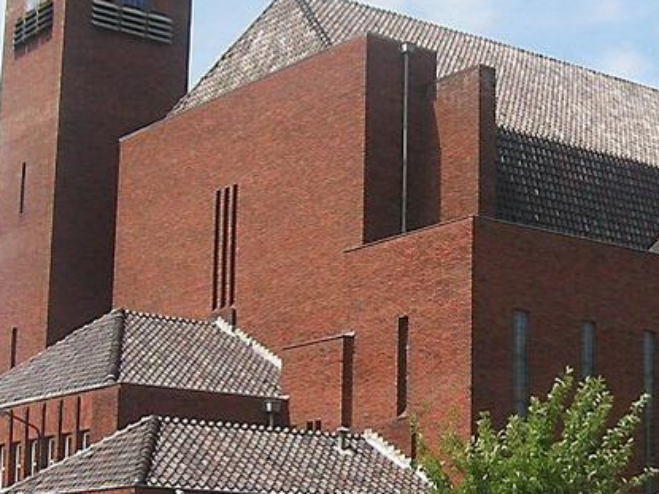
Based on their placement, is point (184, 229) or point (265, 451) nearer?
point (265, 451)

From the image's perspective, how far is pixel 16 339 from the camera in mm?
52096

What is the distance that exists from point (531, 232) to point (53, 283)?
18.4 m

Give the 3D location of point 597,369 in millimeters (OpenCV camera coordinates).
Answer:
(6167, 2816, 38149)

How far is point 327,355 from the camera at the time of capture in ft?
130

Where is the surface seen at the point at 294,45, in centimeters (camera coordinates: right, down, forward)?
(-98, -568, 4710)

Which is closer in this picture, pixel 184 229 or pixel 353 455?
pixel 353 455

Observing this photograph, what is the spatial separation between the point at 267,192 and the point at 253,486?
1347 cm

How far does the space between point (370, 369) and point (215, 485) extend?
728cm

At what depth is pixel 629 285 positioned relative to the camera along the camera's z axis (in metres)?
39.4

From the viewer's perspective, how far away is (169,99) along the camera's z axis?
53355 millimetres

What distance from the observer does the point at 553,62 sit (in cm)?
5382

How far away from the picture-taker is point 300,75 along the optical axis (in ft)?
144

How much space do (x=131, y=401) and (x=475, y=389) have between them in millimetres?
7825

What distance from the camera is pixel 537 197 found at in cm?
4352

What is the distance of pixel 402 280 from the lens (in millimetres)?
38024

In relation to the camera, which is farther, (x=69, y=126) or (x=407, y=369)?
(x=69, y=126)

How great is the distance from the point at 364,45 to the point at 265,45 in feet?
24.1

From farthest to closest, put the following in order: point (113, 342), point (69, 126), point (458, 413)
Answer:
point (69, 126) → point (113, 342) → point (458, 413)

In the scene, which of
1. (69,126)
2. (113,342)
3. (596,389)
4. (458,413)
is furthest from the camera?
(69,126)

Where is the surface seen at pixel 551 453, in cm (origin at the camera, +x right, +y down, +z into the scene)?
(319, 297, 2390)

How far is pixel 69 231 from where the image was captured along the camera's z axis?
51.4 meters

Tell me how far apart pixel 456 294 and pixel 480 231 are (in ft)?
4.87
